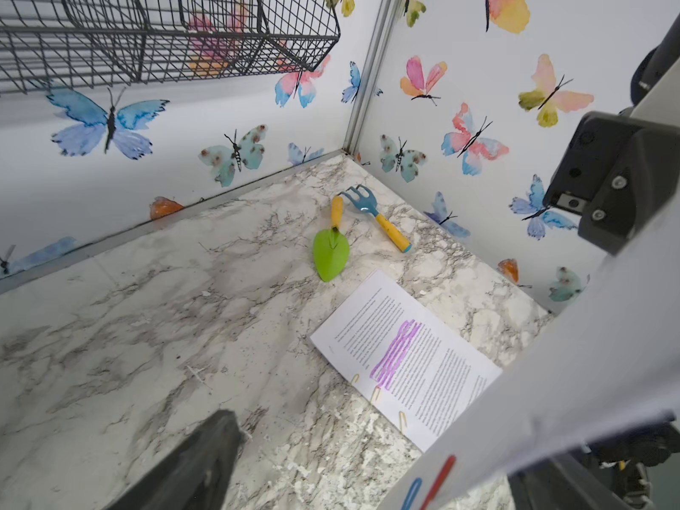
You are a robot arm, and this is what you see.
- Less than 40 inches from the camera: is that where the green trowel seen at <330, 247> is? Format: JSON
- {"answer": true}
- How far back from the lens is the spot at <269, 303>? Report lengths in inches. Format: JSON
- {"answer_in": 18.2}
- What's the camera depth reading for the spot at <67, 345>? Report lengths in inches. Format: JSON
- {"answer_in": 14.2}
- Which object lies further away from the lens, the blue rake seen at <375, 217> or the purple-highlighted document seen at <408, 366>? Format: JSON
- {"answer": "blue rake"}
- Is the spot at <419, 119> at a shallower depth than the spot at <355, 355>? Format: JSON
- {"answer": false}
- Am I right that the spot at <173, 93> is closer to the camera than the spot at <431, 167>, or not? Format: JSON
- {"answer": true}
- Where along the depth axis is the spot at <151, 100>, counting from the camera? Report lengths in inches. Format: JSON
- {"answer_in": 16.6}
